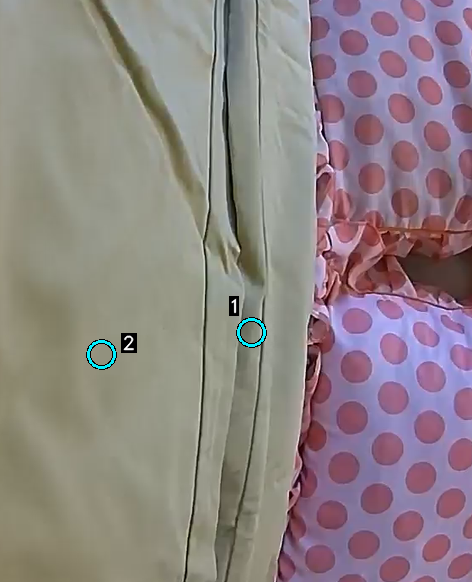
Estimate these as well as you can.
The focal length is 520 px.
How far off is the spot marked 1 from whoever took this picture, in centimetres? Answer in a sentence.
I'd say 26.4 cm.
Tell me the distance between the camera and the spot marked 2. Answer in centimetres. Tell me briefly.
16.1 cm, roughly.
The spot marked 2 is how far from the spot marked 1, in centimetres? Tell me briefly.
Best guess: 11.4 cm.
